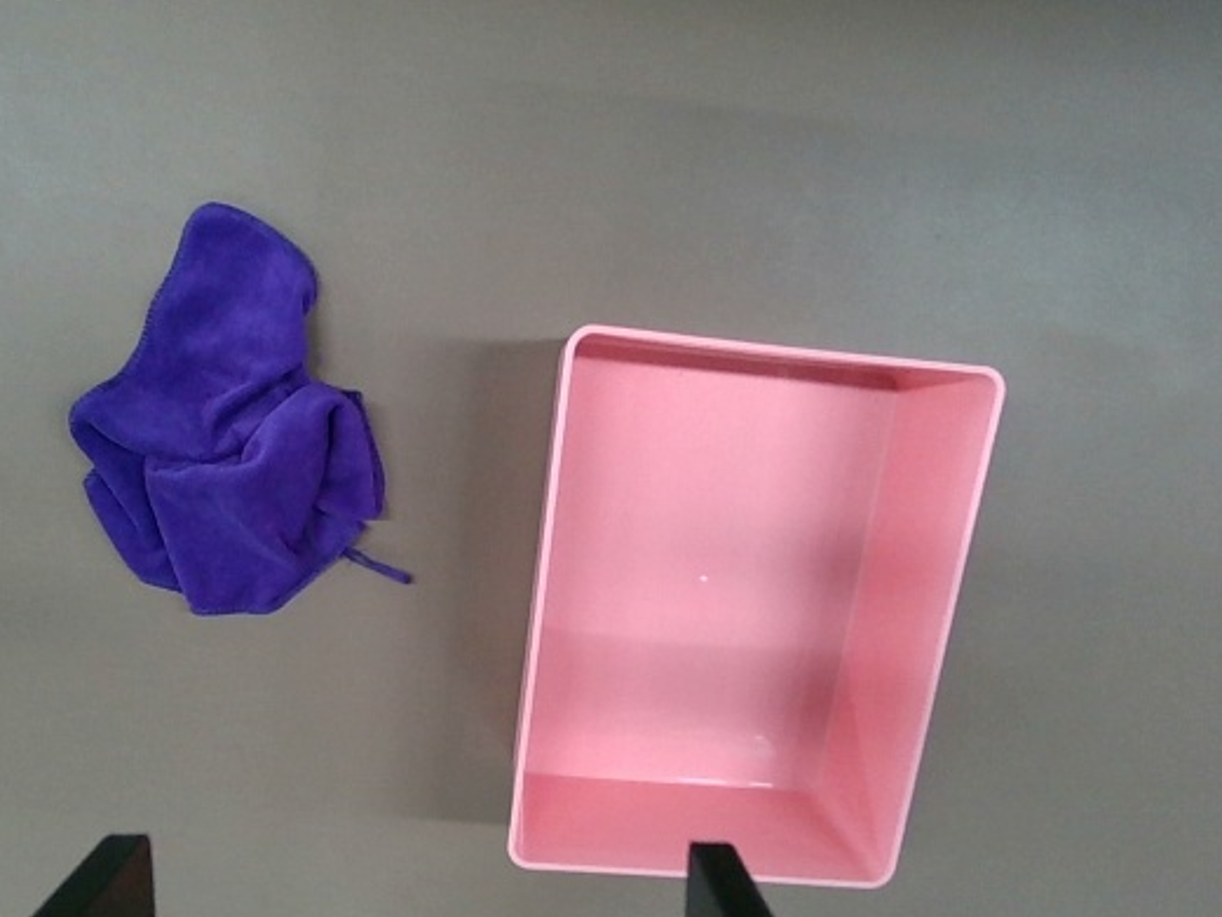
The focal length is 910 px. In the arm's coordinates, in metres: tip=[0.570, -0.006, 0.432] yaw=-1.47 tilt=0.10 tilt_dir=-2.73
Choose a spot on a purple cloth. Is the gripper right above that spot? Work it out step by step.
Purple cloth: pixel (235, 477)
Going straight down, the gripper lands at: (445, 482)
Offset right in the picture ≈ -0.124 m
Offset up in the picture ≈ 0.012 m
Picture right, in the arm's axes = (cos(yaw), sin(yaw)) = (cos(-1.47), sin(-1.47)) = (0.101, -0.995)
Picture up, in the arm's axes = (-sin(yaw), cos(yaw)) = (0.995, 0.101)
Move = offset right * picture right + offset up * picture up = -0.124 * (0.101, -0.995) + 0.012 * (0.995, 0.101) = (-0.001, 0.125) m
Target = tip + move = (0.570, -0.006) + (-0.001, 0.125) = (0.569, 0.119) m
Distance to move = sqrt((-0.001)^2 + 0.125^2) = 0.125 m
Lined up (within 0.02 m)? 0.125 >= 0.02, so no
